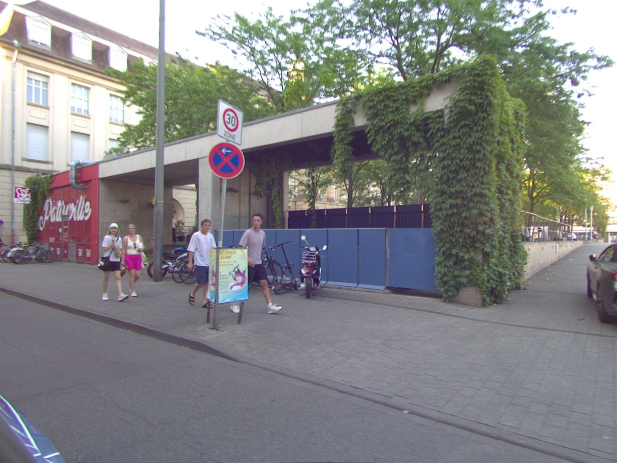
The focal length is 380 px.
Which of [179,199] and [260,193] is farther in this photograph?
[179,199]

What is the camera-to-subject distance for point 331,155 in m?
12.0

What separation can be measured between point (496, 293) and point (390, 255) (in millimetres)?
2476

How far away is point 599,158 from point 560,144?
28.2 metres

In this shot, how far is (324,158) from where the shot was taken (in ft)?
48.4

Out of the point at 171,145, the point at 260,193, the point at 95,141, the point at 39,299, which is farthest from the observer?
the point at 95,141

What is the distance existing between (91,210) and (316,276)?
52.3ft

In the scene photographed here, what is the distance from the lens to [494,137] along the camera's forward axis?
315 inches

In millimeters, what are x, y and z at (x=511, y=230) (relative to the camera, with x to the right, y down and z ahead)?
(4685, -32, 8683)

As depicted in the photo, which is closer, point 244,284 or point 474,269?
point 244,284

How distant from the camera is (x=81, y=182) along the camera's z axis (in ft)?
68.9

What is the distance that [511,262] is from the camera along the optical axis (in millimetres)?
8803

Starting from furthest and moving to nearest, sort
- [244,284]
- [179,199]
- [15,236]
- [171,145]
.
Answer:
[179,199]
[15,236]
[171,145]
[244,284]

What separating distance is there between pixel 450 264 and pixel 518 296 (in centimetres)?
208

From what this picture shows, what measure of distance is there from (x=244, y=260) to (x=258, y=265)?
0.87 metres

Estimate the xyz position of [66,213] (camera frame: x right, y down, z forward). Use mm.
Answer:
(-13655, -973, 22401)

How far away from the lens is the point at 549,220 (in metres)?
17.2

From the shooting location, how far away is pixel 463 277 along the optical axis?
26.1 ft

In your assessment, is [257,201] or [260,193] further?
[257,201]

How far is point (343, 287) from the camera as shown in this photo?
1006 centimetres

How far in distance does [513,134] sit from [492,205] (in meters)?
2.91

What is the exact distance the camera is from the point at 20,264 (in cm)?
2173

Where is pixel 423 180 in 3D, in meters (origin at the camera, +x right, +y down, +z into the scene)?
(2.65, -1.14, 8.68)
